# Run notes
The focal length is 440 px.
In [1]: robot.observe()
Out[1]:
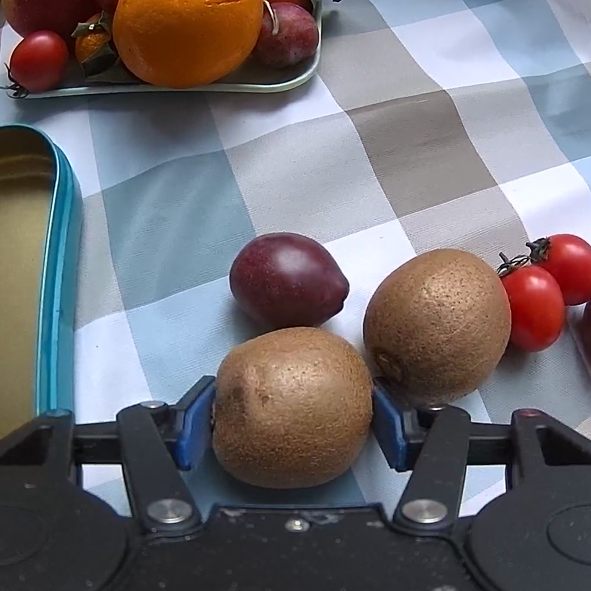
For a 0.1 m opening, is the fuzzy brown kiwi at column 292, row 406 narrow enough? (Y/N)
Y
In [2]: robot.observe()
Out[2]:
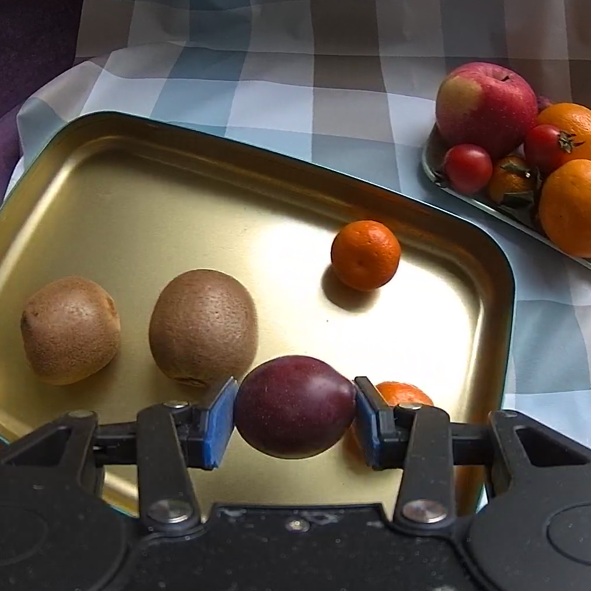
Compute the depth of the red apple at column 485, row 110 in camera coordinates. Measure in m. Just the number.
0.256
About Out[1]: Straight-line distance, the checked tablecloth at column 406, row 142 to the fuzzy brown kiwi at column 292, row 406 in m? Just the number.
0.150
